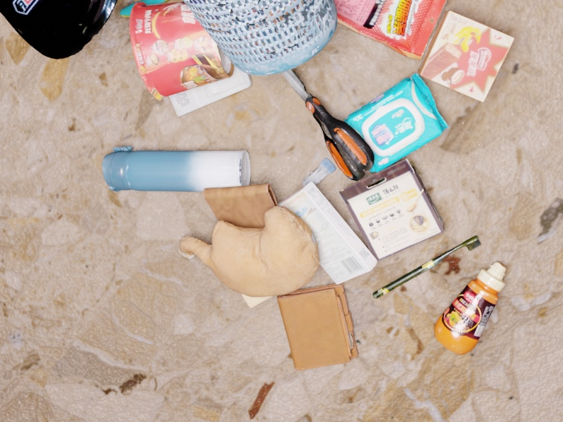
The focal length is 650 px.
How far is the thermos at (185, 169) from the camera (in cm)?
98.1
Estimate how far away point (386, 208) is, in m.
0.93
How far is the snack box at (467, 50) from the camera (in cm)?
88.6
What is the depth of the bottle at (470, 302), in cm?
97.5
